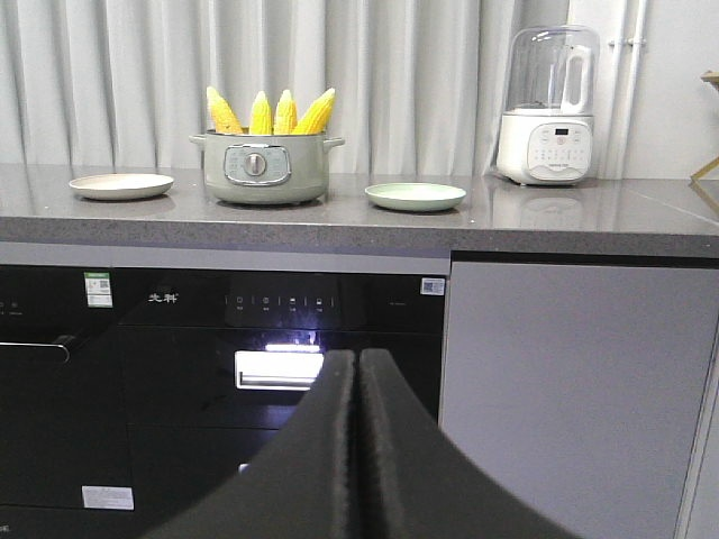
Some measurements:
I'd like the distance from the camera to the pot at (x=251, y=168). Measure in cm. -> It's roughly 99.0 cm from the lens.
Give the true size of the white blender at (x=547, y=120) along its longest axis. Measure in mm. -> About 359 mm.
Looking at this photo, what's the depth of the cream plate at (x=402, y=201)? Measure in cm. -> Somewhere near 101.0 cm.
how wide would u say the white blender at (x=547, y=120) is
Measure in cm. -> 21.3 cm or so.
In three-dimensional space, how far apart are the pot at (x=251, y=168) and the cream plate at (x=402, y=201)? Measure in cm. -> Straight line: 27.7 cm.
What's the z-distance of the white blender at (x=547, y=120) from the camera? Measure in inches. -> Around 50.5 in.
